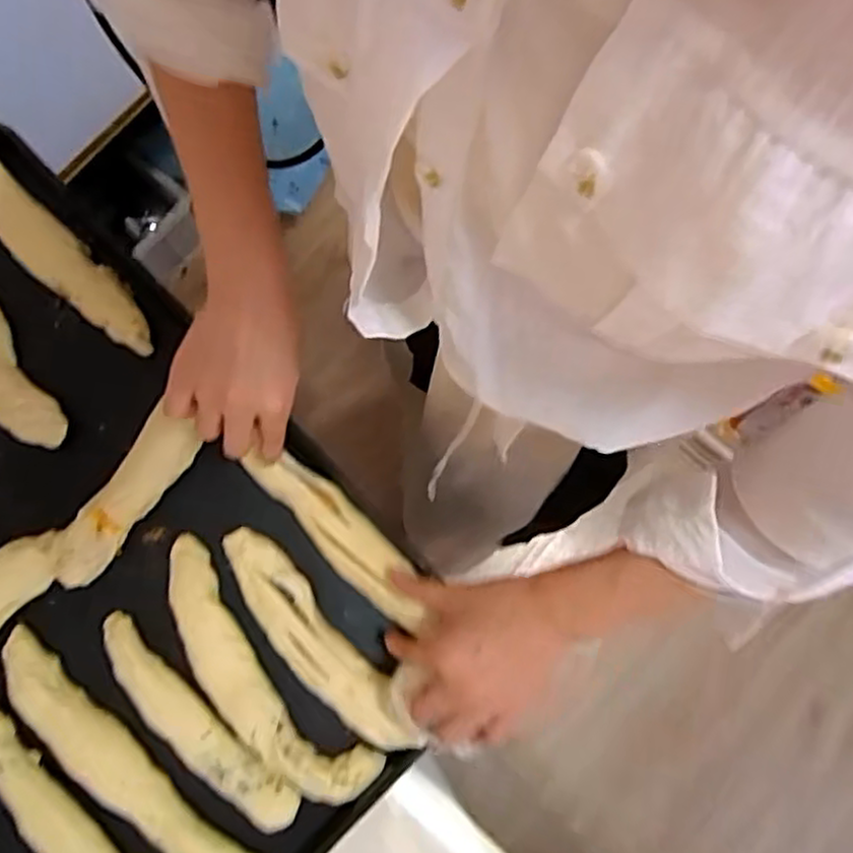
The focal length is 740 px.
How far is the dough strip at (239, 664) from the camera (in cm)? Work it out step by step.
Edges: (169, 565), (363, 791)
True size ≈ 21.7 cm
Size in pixels = √((363 − 169)² + (791 − 565)²) = 298 px
Depth = focal length × true size ÷ size in pixels = 740 × 21.7 ÷ 298 = 53.9 cm
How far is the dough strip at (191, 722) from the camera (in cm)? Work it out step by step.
Edges: (104, 632), (289, 825)
True size ≈ 19.3 cm
Size in pixels = √((289 − 104)² + (825 − 632)²) = 267 px
Depth = focal length × true size ÷ size in pixels = 740 × 19.3 ÷ 267 = 53.5 cm
